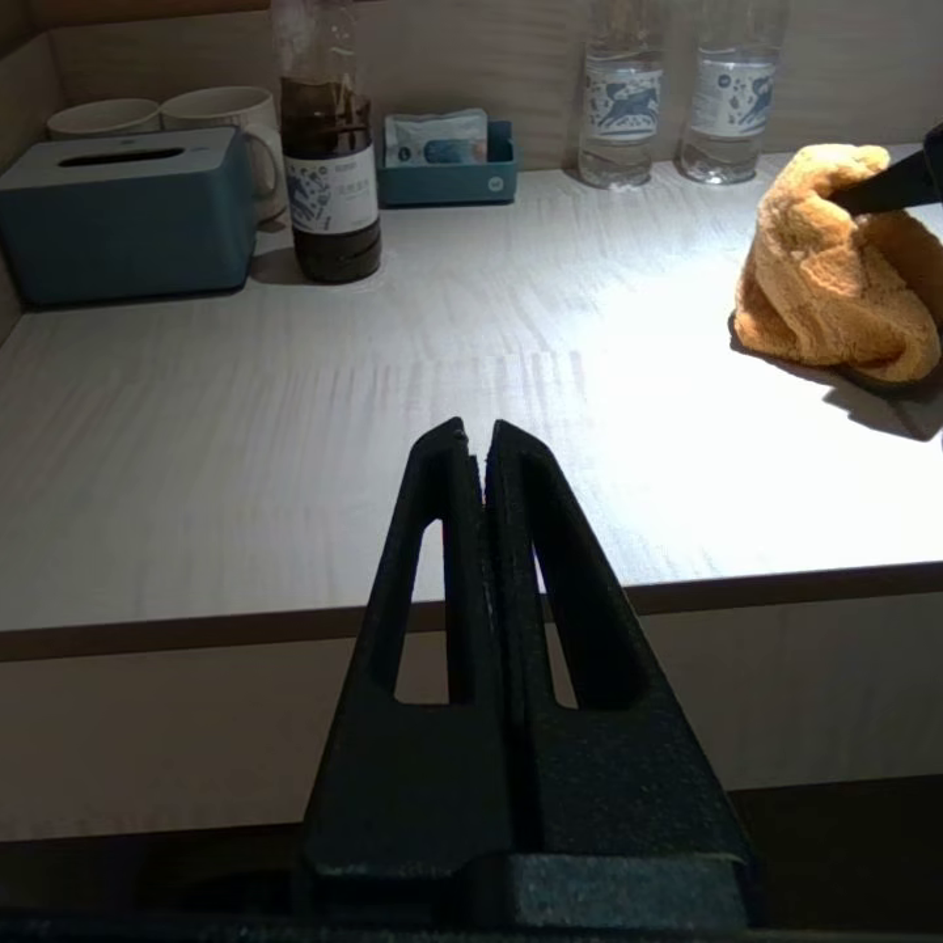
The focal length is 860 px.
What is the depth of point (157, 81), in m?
0.72
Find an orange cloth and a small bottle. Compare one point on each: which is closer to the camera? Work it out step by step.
Orange cloth: pixel (849, 290), depth ≈ 45.7 cm
Small bottle: pixel (622, 50), depth ≈ 67.2 cm
Comparison: 45.7 < 67.2
Closer: orange cloth
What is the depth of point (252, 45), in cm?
70.5
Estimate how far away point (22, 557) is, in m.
0.41
